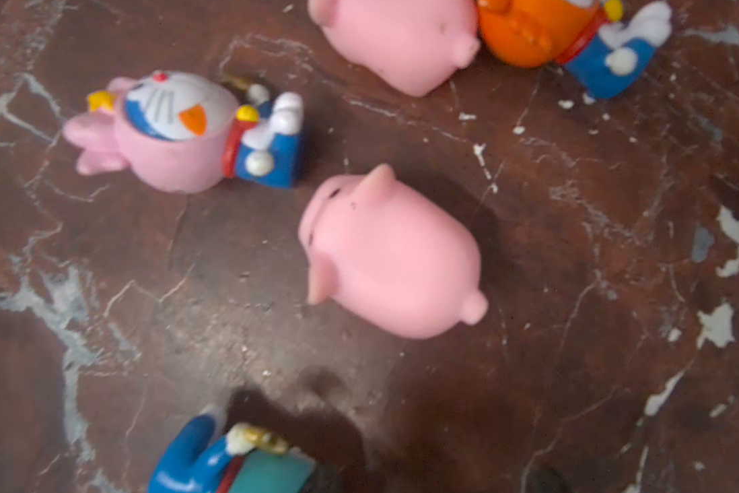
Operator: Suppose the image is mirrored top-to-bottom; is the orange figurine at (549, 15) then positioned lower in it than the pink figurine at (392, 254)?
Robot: Yes
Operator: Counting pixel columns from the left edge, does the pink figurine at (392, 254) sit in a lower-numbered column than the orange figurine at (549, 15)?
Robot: Yes
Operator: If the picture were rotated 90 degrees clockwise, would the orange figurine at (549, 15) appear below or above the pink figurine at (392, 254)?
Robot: Below
